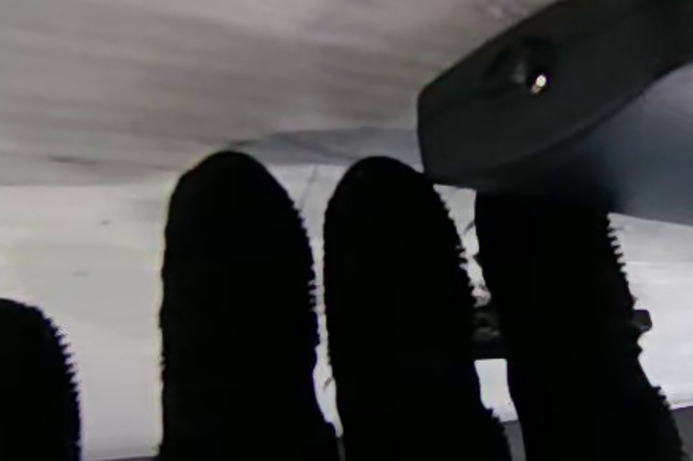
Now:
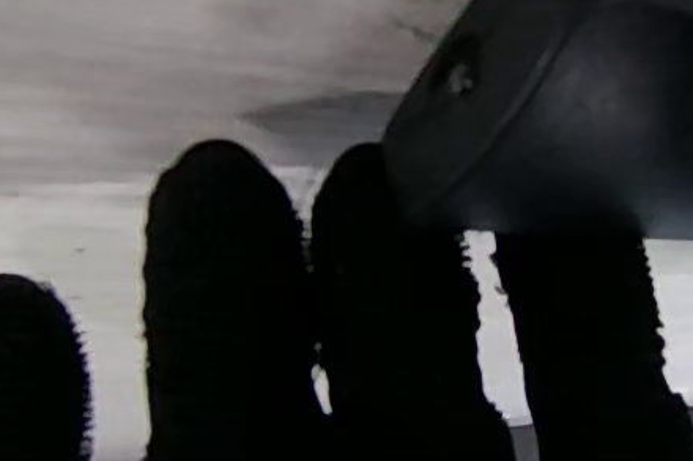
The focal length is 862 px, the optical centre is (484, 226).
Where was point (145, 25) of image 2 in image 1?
out of view
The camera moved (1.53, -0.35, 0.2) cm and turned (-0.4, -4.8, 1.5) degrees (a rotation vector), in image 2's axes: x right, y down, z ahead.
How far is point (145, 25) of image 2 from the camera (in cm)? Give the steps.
Match in image 1: out of view, so can't triangulate
Depth by eye ≈ 7.6 cm
